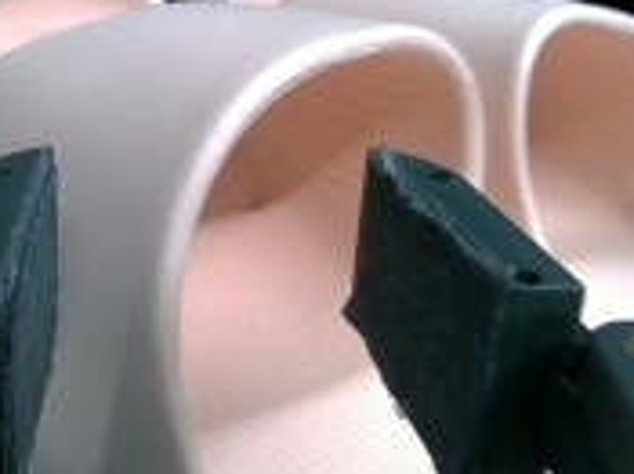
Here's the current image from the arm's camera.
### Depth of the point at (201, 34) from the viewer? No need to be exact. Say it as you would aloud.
Fourteen centimetres

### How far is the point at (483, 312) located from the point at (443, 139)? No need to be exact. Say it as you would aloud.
Nine centimetres

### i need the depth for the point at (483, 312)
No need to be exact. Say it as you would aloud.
Eight centimetres

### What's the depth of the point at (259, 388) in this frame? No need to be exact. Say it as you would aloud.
Fifteen centimetres

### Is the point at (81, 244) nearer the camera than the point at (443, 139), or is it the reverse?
The point at (81, 244)

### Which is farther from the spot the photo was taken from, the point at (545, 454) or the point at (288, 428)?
The point at (288, 428)

